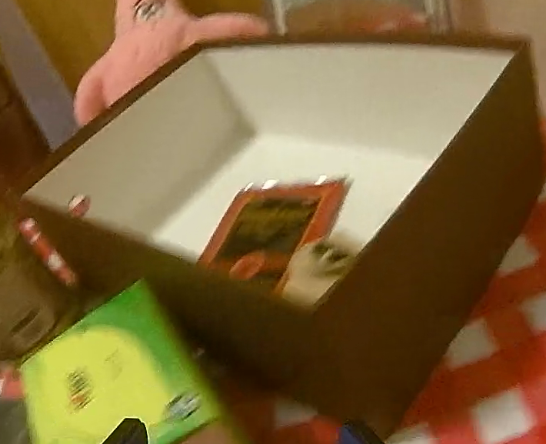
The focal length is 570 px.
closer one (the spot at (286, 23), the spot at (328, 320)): spot at (328, 320)
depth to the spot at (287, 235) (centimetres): 45
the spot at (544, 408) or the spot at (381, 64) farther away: spot at (381, 64)
